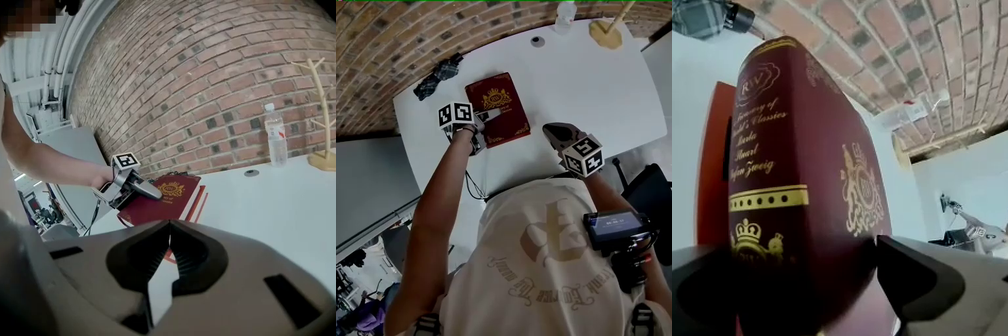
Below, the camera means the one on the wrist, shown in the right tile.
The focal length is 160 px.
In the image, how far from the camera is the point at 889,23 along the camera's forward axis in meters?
0.238

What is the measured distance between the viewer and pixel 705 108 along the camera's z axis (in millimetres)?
114

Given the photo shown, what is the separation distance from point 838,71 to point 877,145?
22.8cm

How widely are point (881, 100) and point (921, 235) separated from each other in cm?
56.2

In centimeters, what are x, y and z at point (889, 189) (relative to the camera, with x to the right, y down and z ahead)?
(13.9, 6.1, 44.7)

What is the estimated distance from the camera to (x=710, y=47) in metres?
0.129

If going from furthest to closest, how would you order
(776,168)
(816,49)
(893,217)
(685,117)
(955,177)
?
1. (955,177)
2. (893,217)
3. (816,49)
4. (685,117)
5. (776,168)

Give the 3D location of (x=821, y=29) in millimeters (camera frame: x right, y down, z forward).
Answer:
(-25, -246, 229)

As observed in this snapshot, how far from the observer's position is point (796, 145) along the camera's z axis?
0.255 ft

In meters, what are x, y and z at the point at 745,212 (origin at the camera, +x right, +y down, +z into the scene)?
(-0.047, 0.023, 0.071)

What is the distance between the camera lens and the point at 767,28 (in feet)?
0.648

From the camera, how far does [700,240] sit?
6.9 centimetres

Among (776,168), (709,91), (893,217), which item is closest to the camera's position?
(776,168)

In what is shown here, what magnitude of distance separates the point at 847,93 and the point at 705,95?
1.206 ft

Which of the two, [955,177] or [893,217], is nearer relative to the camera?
[893,217]

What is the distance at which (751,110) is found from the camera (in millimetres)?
82

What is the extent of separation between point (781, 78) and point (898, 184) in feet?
1.682

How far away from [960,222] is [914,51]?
219.1 centimetres

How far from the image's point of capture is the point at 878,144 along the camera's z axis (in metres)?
0.475

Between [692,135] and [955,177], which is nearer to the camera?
[692,135]

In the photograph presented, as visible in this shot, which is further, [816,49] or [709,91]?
[816,49]

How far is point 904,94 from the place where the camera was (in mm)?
470

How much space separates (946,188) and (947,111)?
0.725m
